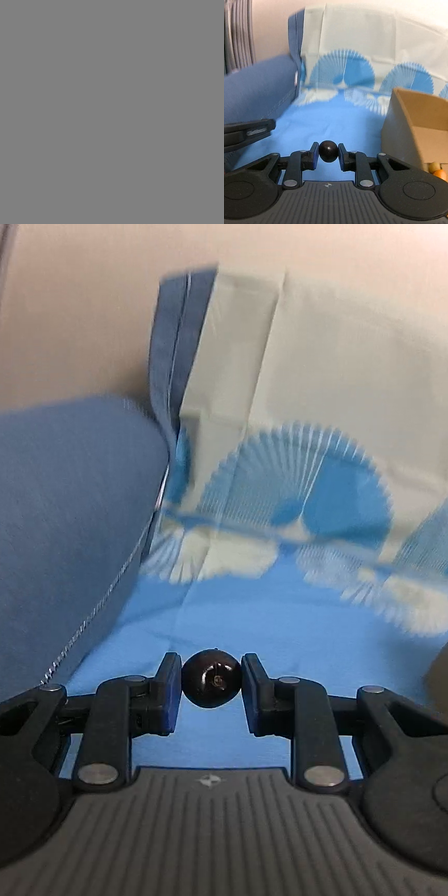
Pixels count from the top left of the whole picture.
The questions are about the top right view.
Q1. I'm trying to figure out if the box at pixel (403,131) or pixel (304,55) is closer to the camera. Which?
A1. the box at pixel (403,131)

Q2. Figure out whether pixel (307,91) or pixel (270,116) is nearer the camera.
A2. pixel (270,116)

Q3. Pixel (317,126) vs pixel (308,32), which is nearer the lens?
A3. pixel (317,126)

